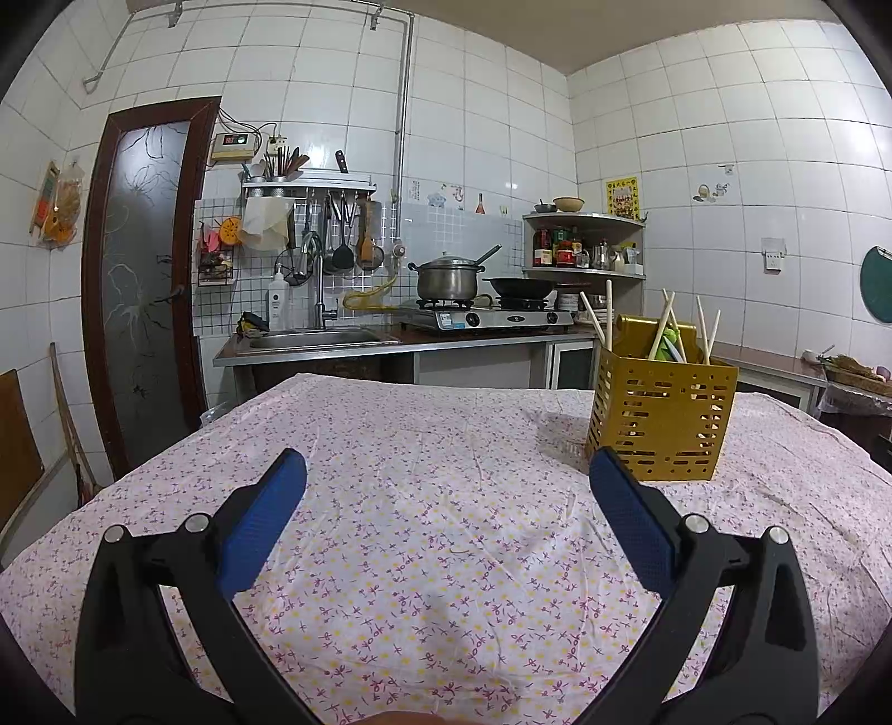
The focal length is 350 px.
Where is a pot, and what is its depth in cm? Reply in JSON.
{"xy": [447, 278], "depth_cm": 130.1}
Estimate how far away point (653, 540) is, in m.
0.064
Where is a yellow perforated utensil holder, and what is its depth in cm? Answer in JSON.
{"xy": [664, 416], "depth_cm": 29.3}
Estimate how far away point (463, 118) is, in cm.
160.4
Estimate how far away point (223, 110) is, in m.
1.004
